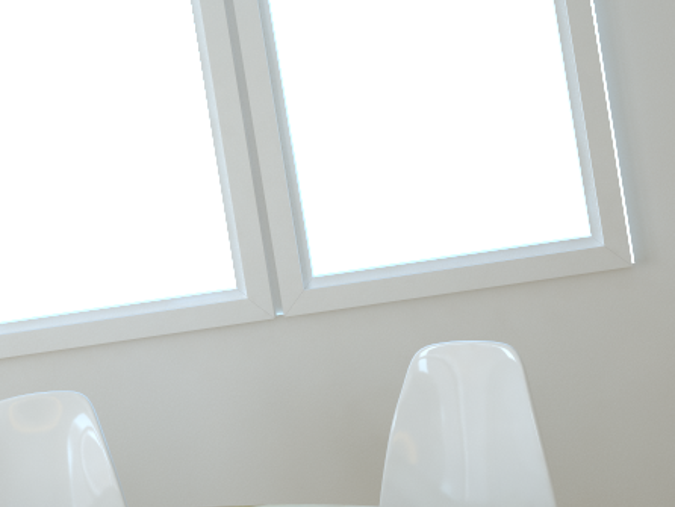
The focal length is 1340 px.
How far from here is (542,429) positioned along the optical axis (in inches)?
144

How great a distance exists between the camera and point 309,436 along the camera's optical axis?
370 centimetres

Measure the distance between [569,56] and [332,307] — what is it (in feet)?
3.00

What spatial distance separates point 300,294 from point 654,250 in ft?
3.10

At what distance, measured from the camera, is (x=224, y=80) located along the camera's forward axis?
11.7ft

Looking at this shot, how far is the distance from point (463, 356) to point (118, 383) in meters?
1.22

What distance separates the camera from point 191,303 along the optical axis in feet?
12.0

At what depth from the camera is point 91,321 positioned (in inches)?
144

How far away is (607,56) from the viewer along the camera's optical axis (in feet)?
11.6

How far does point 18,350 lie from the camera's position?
3672mm

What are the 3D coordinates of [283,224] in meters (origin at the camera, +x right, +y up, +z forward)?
(-0.14, 0.08, 3.59)

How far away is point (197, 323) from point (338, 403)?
1.44ft

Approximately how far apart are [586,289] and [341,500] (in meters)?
0.87

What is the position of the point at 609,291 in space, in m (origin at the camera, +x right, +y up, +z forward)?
(0.72, -0.10, 3.61)

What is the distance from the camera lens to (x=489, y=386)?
2840mm

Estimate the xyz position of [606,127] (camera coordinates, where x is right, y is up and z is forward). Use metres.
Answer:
(0.70, 0.33, 3.51)

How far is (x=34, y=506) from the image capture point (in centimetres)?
303

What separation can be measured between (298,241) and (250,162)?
25 cm
